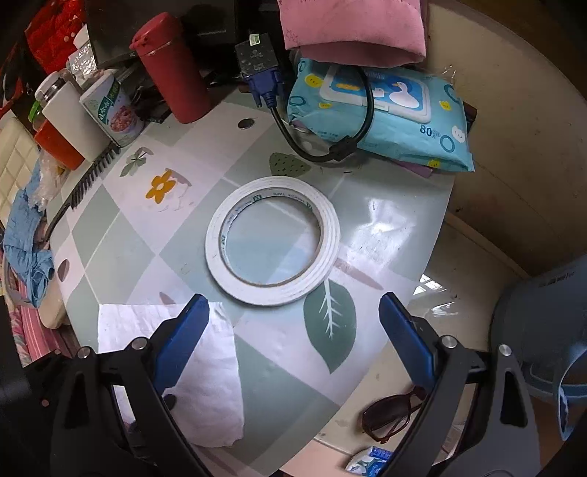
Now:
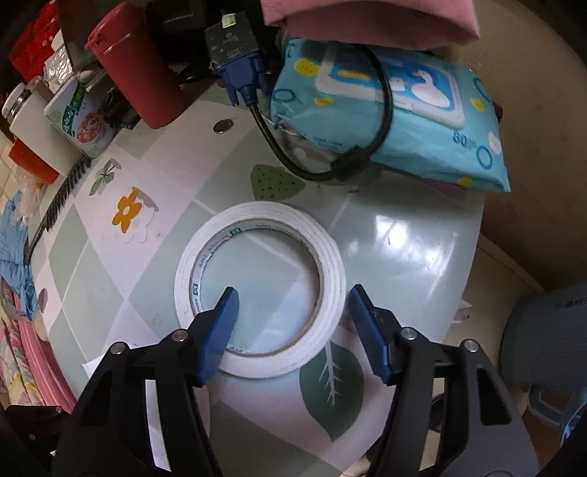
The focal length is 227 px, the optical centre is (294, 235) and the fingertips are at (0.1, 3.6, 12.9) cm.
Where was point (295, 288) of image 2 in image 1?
[301, 238]
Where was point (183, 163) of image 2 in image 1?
[213, 150]
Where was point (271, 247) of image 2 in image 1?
[284, 209]
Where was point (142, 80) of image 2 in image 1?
[180, 81]
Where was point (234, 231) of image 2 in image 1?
[256, 198]
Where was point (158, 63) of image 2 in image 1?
[192, 68]
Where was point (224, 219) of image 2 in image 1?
[248, 188]
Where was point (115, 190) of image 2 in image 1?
[147, 171]
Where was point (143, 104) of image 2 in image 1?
[177, 102]
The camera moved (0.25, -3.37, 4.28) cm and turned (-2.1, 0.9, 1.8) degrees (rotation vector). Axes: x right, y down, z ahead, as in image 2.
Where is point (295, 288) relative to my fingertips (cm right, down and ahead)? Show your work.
Match in image 1: (301, 238)
Lens distortion: small
Without the rotation = (301, 238) rotated by (2.1, -0.9, -1.8) degrees = (297, 230)
Parallax in y = 230 - 288 = -58 px
Pixels from centre = 230 - 235 = -5 px
Depth = (focal length × move down - pixels from centre × move ahead) / parallax = (227 × (-3.37) - (-5) × 4.28) / (-58) = (-764.99 - (-21.4)) / (-58) = -743.59 / (-58) = 12.8 cm
Right of the camera = (x - centre x) × depth / focal length = (295 - 294) × 12.8 / 227 = 0.1 cm
Down from the camera = (y - centre y) × depth / focal length = (288 - 235) × 12.8 / 227 = 3.0 cm
Offset = (right, down, depth) - fingertips = (0.1, 3.0, 12.8) - (0.1, 3.6, 12.9) = (0.0, -0.6, -0.1) cm
Between the fingers? yes
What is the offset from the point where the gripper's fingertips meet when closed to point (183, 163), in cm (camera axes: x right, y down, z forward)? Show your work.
Match in image 1: (213, 150)
Lens distortion: too large to triangulate
Estimated depth ≈ 17.3 cm
Right of the camera ≈ -9.6 cm
Down from the camera ≈ -6.3 cm
Offset = (right, down, depth) - fingertips = (-9.6, -6.3, 17.3) - (0.1, 3.6, 12.9) = (-9.7, -9.9, 4.4) cm
Between the fingers? no
